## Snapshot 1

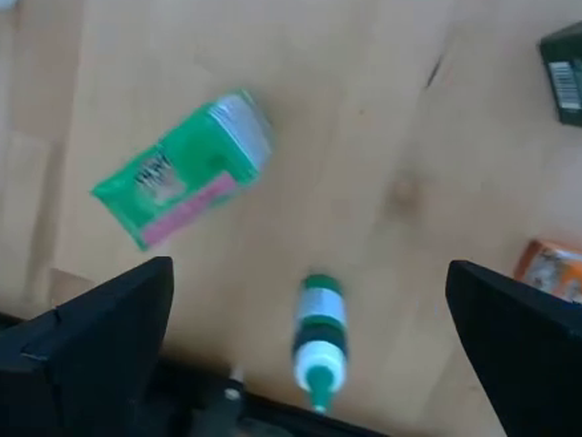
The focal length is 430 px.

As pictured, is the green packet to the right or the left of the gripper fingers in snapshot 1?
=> left
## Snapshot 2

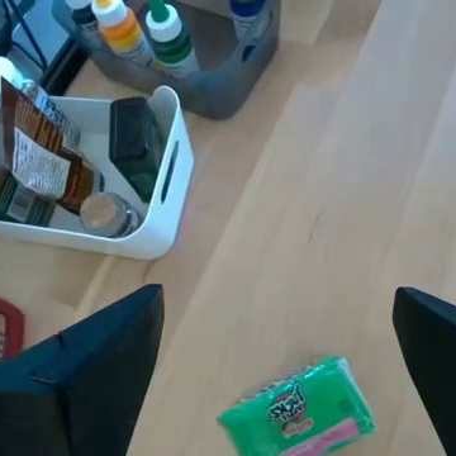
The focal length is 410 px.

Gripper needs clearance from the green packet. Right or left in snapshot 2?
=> left
